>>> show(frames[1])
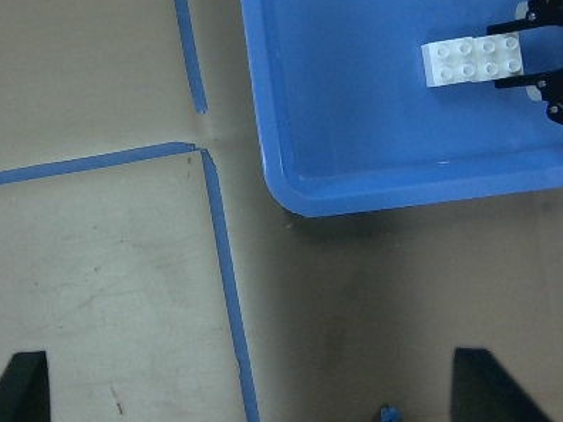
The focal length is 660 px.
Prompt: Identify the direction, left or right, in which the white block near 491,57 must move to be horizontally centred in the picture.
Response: left

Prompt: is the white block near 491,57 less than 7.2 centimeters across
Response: yes

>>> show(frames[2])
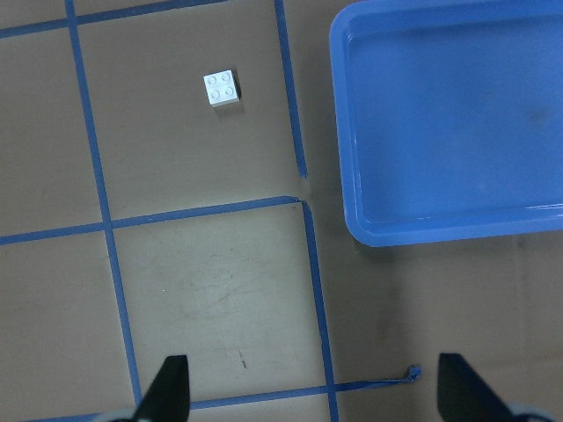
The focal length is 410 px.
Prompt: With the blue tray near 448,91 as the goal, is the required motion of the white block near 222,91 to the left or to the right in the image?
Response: right

